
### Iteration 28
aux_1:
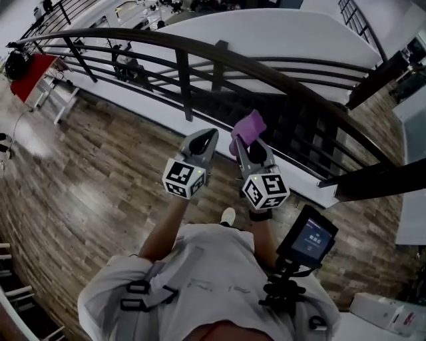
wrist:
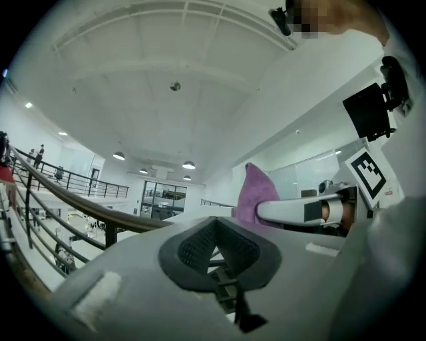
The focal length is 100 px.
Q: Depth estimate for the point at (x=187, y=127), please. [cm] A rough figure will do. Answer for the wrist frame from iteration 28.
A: About 364 centimeters
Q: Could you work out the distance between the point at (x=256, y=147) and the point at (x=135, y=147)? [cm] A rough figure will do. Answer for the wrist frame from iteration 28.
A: About 631 centimeters

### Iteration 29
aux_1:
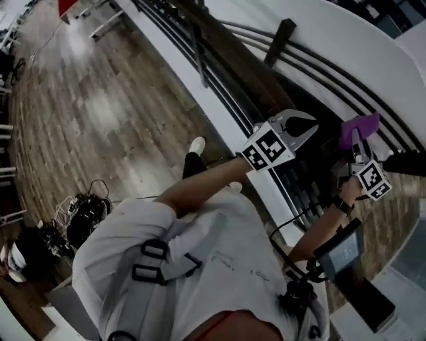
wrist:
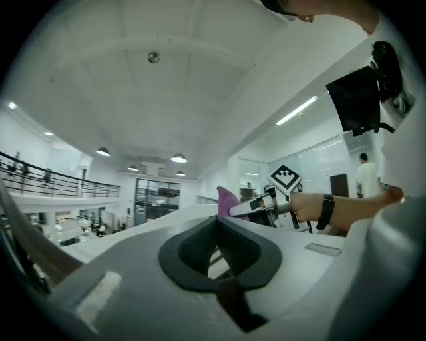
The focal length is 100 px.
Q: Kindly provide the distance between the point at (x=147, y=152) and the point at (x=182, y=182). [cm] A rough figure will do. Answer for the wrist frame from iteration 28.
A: About 343 centimeters
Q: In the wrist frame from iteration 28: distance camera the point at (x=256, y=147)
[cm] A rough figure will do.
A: About 184 centimeters
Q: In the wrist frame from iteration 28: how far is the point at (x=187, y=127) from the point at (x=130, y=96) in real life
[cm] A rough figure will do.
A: About 223 centimeters
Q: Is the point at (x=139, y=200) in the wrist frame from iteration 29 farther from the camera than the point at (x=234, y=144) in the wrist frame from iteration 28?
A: Yes
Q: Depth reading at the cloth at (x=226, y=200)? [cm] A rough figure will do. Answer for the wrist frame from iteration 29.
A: About 27 centimeters
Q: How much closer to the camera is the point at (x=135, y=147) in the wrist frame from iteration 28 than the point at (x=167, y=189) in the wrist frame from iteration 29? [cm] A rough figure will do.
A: 204 centimeters
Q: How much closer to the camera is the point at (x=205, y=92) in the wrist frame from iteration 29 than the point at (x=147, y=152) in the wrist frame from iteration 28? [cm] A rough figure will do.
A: 312 centimeters
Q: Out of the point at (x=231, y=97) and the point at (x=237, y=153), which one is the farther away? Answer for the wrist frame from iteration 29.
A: The point at (x=237, y=153)
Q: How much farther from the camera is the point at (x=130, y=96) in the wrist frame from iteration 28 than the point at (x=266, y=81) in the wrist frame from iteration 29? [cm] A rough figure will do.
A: 99 centimeters
